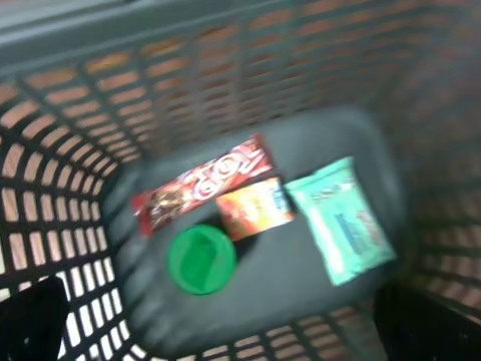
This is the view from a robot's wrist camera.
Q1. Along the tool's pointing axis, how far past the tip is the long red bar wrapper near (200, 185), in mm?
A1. 269 millimetres

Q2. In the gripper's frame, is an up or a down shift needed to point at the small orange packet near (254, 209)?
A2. down

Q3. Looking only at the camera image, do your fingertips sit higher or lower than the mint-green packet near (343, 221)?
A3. lower

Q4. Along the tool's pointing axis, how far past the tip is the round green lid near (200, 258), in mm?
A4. 171 millimetres

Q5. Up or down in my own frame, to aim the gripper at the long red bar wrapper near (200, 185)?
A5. down

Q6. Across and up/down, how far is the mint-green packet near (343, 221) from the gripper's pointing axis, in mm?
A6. right 141 millimetres, down 130 millimetres

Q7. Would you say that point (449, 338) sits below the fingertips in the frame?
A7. yes

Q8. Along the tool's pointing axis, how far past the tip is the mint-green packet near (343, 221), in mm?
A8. 241 millimetres

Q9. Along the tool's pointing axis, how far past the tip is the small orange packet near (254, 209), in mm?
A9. 244 millimetres

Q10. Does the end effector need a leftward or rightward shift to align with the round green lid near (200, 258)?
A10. left

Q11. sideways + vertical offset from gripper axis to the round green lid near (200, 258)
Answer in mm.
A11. left 16 millimetres, down 126 millimetres

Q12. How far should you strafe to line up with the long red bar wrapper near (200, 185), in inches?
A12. left 0.8 inches

